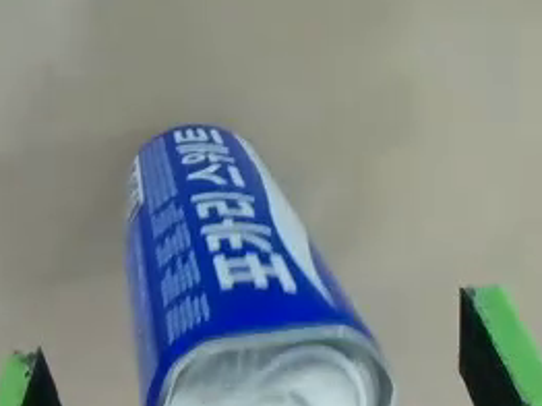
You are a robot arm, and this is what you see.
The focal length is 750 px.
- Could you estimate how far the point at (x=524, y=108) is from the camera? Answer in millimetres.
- 282 millimetres
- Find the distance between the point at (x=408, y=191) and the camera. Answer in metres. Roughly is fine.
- 0.28 metres
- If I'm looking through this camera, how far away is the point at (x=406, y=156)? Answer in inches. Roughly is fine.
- 11 inches
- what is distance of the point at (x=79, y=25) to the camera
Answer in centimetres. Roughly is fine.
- 24 centimetres
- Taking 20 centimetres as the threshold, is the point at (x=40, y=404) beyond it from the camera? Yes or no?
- no
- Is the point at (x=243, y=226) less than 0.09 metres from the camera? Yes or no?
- no
